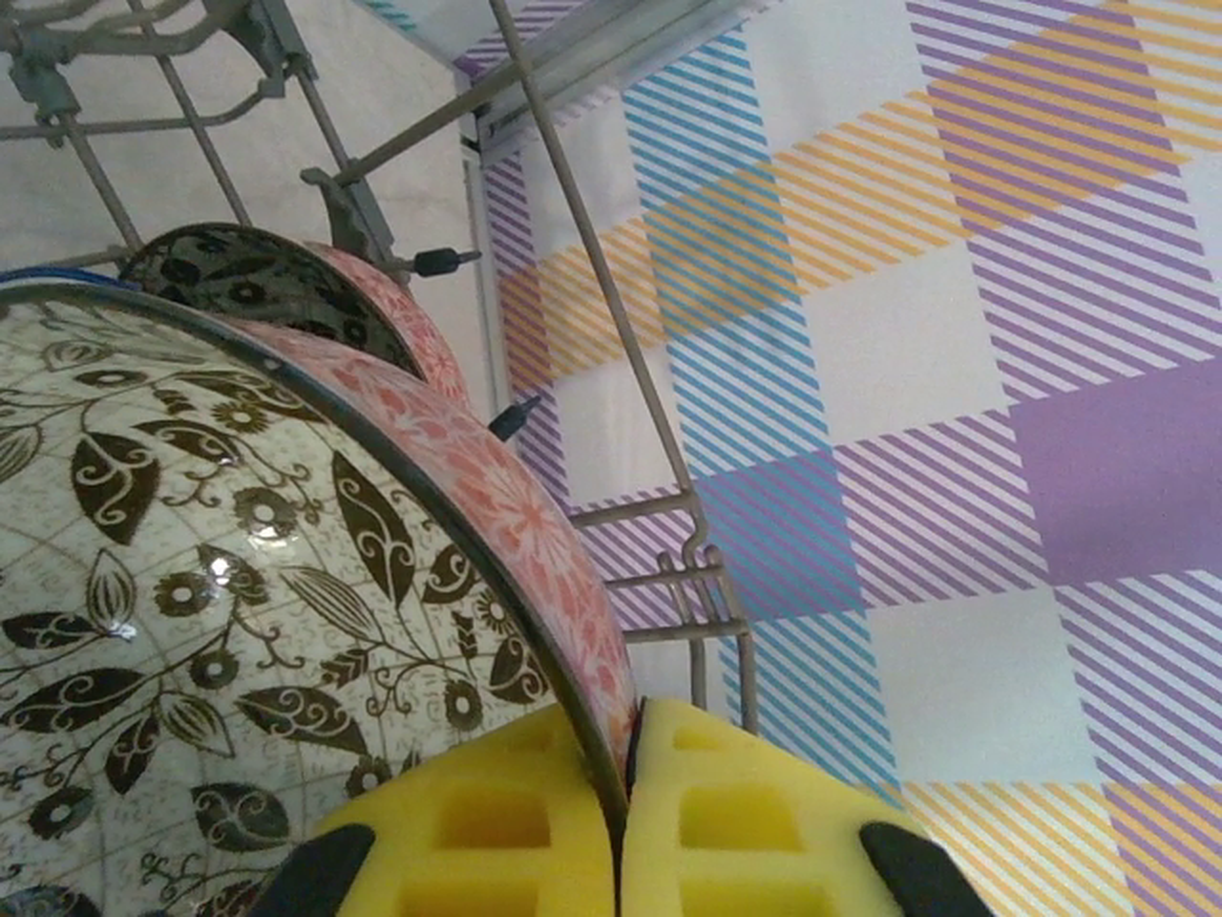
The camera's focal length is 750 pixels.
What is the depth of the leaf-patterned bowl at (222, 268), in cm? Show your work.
Real size ≈ 7.7 cm
Opposite edges: (155, 240), (445, 342)
Apparent size = √((445 − 155)² + (342 − 240)²) = 307 px
Depth = focal length × real size / apparent size = 750 × 7.7 / 307 = 18.8 cm
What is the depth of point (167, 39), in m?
0.254
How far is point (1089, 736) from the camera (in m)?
0.336
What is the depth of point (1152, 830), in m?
0.322
